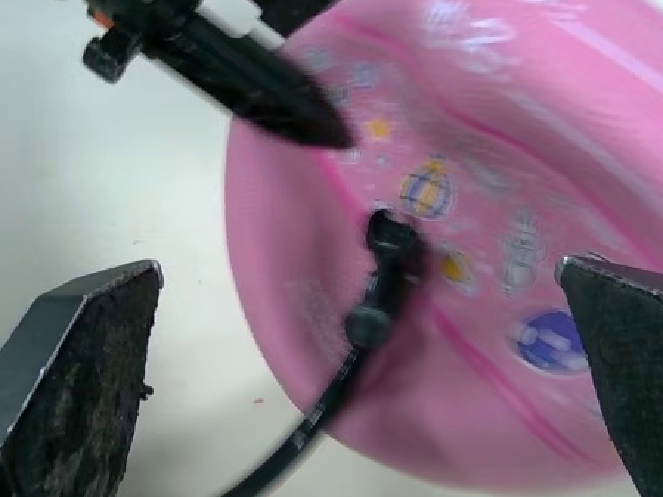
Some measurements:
Along the camera's viewing axis, the spot at pixel (108, 457) is 7.7 centimeters out.
The z-distance from the camera to the spot at pixel (626, 413) is 8.5 centimeters.
Looking through the camera, the spot at pixel (383, 366) is about 17.4 centimeters away.
The camera's distance to the spot at pixel (516, 320) is greater than its distance to the spot at pixel (640, 124) by 3.7 centimeters.
The scene depth at the spot at pixel (511, 416) is 16.0 centimeters.
The distance from the camera to the spot at pixel (256, 306) is 18.2 centimeters.
